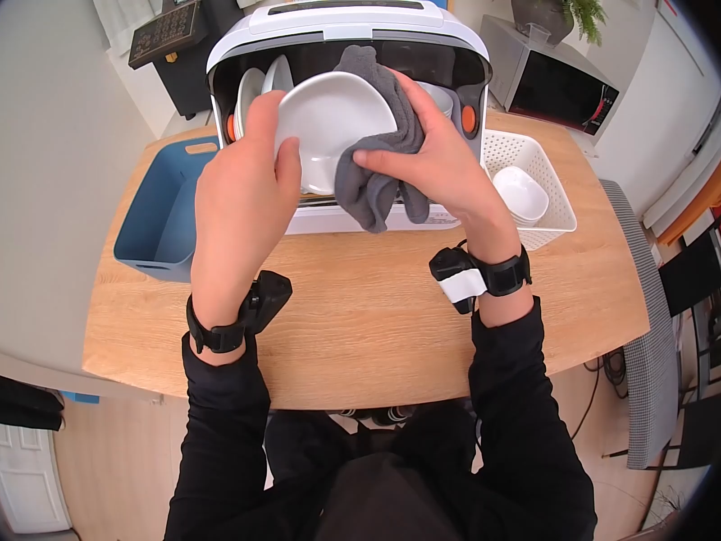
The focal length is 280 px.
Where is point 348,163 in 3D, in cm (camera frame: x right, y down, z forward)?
(-0.9, -8.9, 21.8)

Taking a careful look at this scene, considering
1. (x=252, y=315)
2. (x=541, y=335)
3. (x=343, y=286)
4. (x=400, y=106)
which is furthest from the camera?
(x=343, y=286)

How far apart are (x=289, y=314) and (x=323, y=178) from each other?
0.681ft

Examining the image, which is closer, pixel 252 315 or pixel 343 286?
pixel 252 315

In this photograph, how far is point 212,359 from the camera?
213mm

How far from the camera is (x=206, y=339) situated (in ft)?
0.602

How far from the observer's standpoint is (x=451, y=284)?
246mm

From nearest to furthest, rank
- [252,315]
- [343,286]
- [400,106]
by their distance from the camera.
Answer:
[400,106], [252,315], [343,286]

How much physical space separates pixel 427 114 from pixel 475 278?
0.147m

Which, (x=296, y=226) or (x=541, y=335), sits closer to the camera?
(x=541, y=335)

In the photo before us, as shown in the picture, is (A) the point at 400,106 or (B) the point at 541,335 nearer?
(A) the point at 400,106

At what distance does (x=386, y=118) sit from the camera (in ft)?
0.632

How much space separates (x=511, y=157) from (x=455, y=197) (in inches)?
13.92

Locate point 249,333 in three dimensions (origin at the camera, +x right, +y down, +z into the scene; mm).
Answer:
(-110, 64, 255)

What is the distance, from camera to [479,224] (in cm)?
20.9

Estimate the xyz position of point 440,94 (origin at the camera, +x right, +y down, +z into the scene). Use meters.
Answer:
(0.142, -0.293, 0.386)

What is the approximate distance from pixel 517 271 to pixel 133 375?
1.807 ft

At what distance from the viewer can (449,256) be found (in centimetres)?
24.4

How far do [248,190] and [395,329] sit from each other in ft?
0.891

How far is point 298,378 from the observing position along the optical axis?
0.334 m

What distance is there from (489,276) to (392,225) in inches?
8.60

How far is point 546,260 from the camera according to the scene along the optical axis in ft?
1.312

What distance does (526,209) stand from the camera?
1.261 ft
